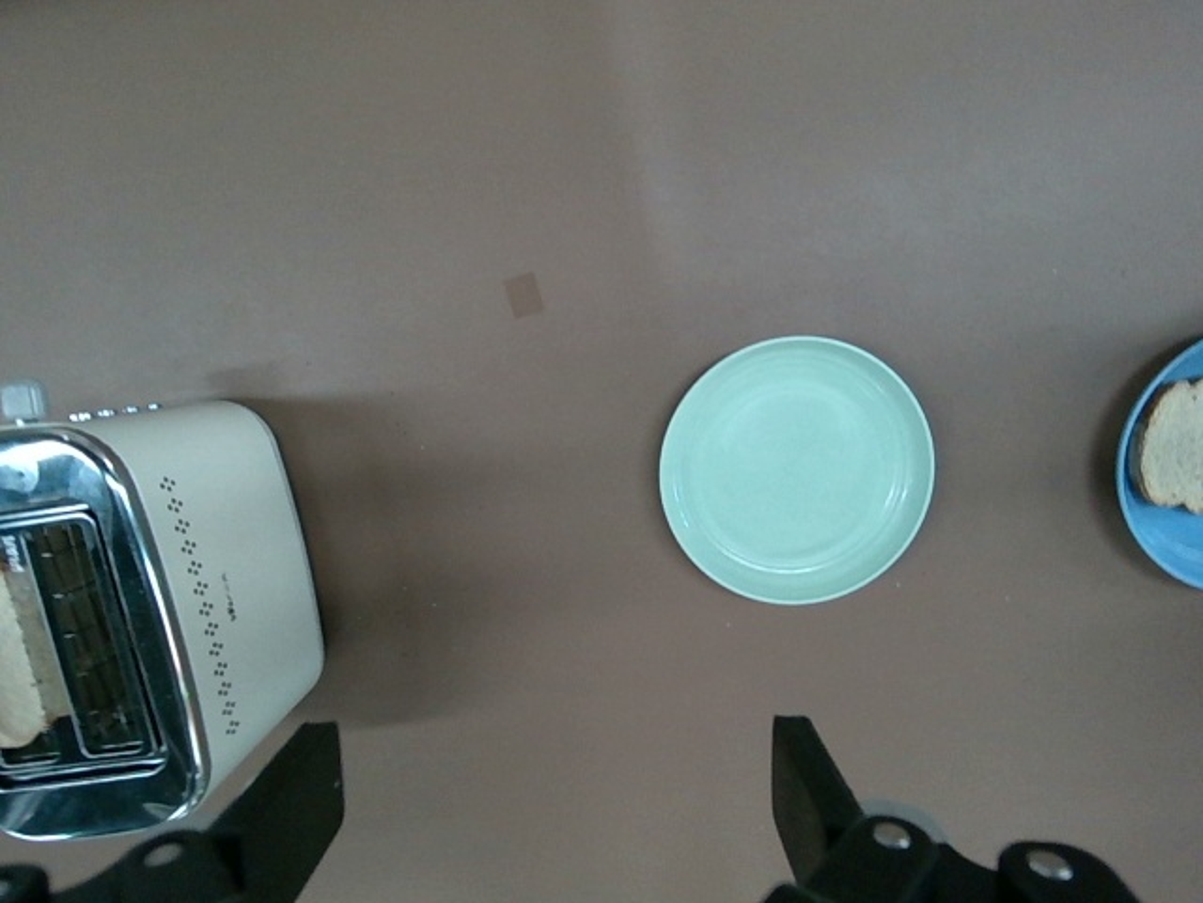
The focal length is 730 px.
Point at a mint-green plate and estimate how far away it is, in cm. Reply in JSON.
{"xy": [796, 456], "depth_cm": 54.8}
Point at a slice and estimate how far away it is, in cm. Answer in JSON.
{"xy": [1171, 441], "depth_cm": 51.3}
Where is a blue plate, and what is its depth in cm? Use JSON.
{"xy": [1168, 535], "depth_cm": 53.6}
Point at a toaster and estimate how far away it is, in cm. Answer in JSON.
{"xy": [160, 631], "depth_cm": 41.2}
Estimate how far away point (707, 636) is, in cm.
58.4
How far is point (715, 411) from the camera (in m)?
0.54
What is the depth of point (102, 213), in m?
0.55
